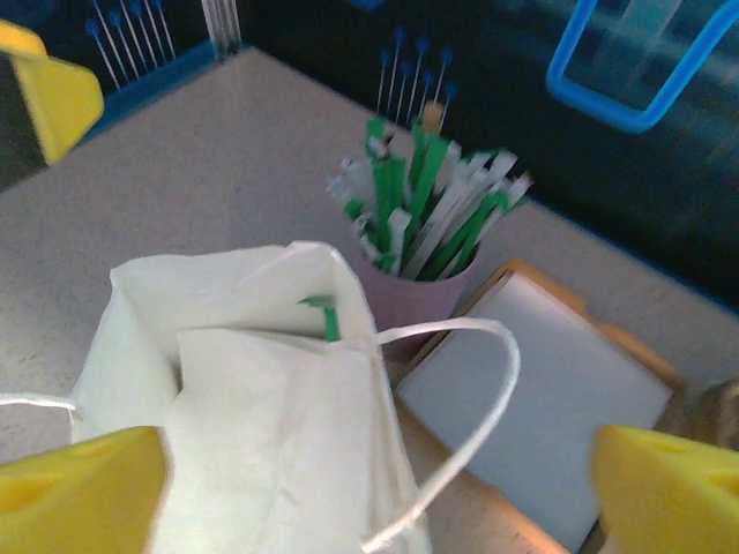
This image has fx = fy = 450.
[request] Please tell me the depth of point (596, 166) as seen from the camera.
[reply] 559 mm
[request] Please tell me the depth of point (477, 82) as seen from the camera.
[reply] 582 mm
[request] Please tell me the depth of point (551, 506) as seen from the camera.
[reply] 392 mm
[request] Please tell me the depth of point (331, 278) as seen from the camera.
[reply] 253 mm
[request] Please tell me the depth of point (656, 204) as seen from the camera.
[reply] 545 mm
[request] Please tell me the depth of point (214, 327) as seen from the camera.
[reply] 290 mm
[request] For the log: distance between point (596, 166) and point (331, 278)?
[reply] 453 mm
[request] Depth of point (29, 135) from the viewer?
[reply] 149 mm
